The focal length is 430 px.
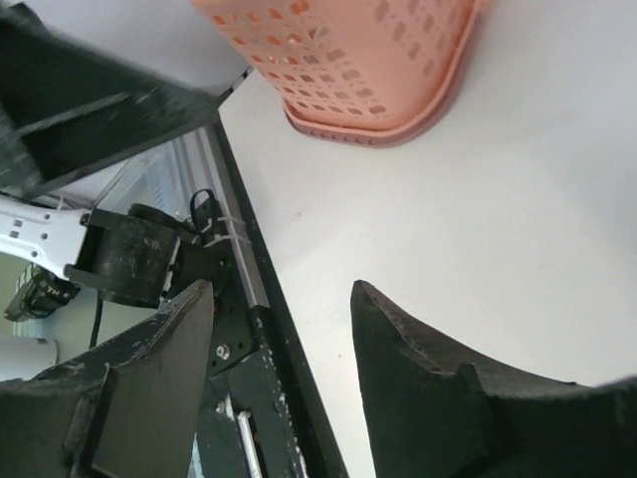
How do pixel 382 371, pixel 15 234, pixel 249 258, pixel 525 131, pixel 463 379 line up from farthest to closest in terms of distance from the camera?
pixel 249 258
pixel 15 234
pixel 525 131
pixel 382 371
pixel 463 379

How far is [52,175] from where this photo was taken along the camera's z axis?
0.528 feet

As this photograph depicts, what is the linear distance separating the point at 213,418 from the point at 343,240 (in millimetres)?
216

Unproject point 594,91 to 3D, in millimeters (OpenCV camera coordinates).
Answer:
(184, -99, 299)

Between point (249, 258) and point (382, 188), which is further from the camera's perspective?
point (249, 258)

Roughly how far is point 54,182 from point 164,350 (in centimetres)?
11.3

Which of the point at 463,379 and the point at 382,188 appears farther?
the point at 382,188

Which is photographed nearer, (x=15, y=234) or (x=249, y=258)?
(x=15, y=234)

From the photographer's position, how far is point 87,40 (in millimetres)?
515

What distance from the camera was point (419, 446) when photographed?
79 mm

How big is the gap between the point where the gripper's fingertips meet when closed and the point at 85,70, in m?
0.116

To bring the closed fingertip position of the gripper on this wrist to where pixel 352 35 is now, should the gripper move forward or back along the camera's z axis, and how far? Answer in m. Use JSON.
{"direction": "forward", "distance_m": 0.144}

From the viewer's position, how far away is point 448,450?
6.6 cm

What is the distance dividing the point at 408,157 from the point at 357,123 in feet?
0.186

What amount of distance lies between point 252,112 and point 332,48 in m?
0.241

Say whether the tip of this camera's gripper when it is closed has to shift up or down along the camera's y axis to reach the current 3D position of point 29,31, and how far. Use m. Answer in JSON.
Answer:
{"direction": "up", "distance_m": 0.095}

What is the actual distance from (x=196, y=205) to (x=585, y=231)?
0.404m

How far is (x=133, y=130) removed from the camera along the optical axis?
0.174 meters

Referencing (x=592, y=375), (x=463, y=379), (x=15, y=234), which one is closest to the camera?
(x=463, y=379)

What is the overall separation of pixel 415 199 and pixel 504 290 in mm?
100

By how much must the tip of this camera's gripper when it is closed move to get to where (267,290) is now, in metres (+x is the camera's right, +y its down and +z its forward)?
(-0.039, 0.034, 0.279)

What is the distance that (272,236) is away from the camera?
1.460 ft

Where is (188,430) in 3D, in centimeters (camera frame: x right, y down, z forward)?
(-3.4, 5.0, 10.9)

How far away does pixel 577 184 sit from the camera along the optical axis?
289mm

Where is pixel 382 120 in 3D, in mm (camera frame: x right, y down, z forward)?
(54, -100, 369)

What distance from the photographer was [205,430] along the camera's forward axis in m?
0.413

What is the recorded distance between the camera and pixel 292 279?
0.412 metres
